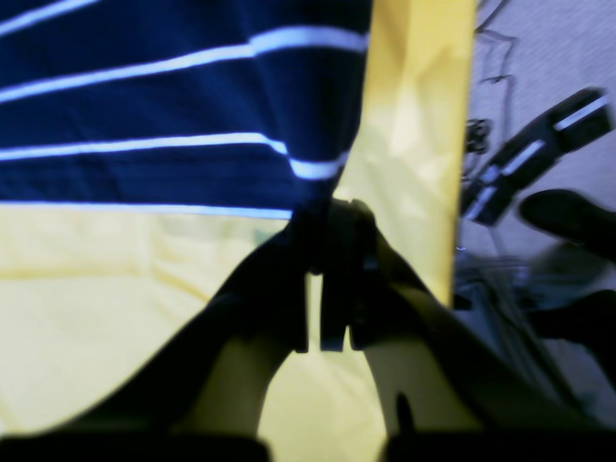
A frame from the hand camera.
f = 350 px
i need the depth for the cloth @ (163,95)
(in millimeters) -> 174 millimeters
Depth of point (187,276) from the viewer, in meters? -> 0.23 meters
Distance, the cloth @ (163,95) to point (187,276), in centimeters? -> 11 centimeters
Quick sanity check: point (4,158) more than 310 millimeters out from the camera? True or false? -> False
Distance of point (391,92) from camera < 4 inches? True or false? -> False
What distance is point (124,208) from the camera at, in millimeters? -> 206 millimeters
